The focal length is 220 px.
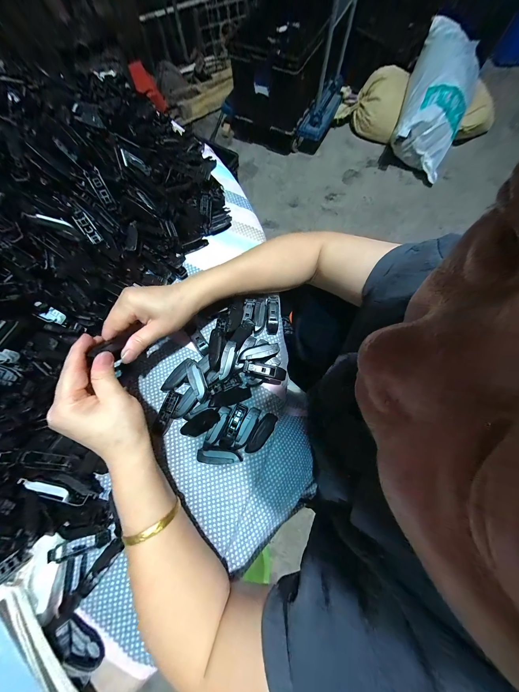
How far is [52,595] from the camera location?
24.1 cm

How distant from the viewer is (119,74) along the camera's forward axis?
1.45 metres

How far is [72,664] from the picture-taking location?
22.2 cm

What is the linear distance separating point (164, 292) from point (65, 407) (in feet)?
0.47

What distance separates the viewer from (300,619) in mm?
167

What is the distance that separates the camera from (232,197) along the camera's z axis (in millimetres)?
398

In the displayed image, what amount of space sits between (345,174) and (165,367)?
1863 millimetres

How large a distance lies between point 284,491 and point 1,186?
532 mm

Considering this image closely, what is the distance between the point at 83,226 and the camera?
0.28 metres

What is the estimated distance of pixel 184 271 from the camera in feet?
1.13

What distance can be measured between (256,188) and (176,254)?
1453 millimetres

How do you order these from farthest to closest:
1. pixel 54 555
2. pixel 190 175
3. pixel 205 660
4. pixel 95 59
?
1. pixel 95 59
2. pixel 190 175
3. pixel 54 555
4. pixel 205 660

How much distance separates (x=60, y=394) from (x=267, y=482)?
0.978 ft

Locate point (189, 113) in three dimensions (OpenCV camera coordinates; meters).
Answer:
(-0.492, -1.633, 1.565)

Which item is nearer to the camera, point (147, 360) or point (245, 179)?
point (147, 360)

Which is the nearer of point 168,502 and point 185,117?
point 168,502

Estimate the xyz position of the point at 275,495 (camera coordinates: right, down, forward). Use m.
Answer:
(0.024, 0.228, 0.339)

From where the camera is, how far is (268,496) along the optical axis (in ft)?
1.11

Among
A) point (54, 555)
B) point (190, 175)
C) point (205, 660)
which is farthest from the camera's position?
point (190, 175)

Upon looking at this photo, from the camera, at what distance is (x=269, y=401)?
0.30 metres

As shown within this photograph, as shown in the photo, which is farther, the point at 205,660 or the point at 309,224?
the point at 309,224

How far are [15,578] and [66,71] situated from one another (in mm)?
2681

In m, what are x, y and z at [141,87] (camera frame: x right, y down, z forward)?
(-0.818, -1.791, 1.541)
